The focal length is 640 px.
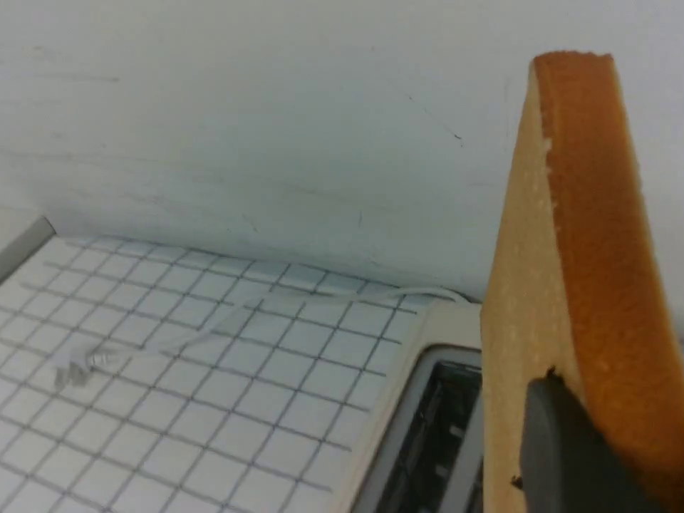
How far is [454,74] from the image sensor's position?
0.473 meters

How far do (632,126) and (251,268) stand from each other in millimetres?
440

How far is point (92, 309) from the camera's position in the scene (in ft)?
2.492

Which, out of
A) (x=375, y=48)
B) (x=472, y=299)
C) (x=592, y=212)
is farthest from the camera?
(x=472, y=299)

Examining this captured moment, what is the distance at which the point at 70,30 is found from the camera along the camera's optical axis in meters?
0.625

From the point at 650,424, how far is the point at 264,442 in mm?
504

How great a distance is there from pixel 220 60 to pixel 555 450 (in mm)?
537

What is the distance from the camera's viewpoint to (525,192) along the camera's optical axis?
15.7cm

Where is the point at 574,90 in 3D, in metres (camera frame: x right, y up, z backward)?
(0.051, 0.036, -0.142)

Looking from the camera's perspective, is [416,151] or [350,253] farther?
[350,253]

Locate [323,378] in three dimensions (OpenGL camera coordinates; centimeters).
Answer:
(-1.8, -11.4, -60.0)

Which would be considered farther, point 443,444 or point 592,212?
point 443,444

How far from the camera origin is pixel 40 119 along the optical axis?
76.0 centimetres

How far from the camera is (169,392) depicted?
63.2 cm

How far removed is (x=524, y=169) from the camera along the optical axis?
15.9cm

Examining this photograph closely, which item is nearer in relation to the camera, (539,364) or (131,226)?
(539,364)

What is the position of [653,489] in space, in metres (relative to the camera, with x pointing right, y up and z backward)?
(0.042, -0.032, -0.088)

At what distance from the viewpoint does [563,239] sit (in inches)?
4.71

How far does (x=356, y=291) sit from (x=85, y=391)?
0.968 ft

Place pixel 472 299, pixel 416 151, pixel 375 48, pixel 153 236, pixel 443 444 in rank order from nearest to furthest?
pixel 443 444 < pixel 375 48 < pixel 416 151 < pixel 472 299 < pixel 153 236

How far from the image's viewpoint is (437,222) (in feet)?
1.933

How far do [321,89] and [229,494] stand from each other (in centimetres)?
34.4

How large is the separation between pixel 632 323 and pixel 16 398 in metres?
0.704
